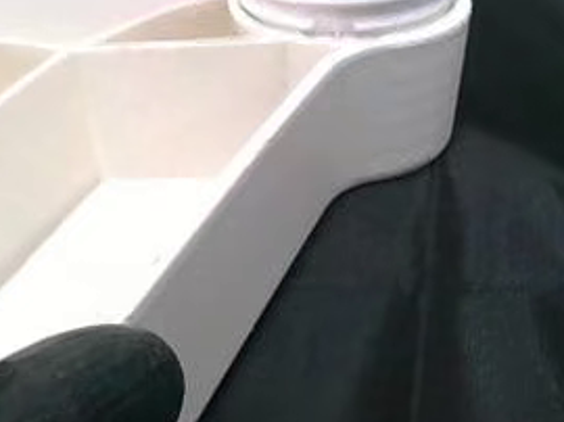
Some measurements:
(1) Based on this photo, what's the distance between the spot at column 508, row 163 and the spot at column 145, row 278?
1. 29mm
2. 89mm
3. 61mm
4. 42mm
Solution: 2.
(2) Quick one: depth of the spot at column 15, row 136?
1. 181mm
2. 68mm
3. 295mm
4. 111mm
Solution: 1.
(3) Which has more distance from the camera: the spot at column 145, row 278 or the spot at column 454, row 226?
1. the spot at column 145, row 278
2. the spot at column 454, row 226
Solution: 2.
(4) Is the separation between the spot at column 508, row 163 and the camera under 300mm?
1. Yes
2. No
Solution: 1.
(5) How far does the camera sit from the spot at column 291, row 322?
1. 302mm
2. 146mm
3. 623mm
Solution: 2.
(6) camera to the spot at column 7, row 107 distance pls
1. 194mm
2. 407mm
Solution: 1.
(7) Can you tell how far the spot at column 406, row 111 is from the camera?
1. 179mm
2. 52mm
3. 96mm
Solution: 1.
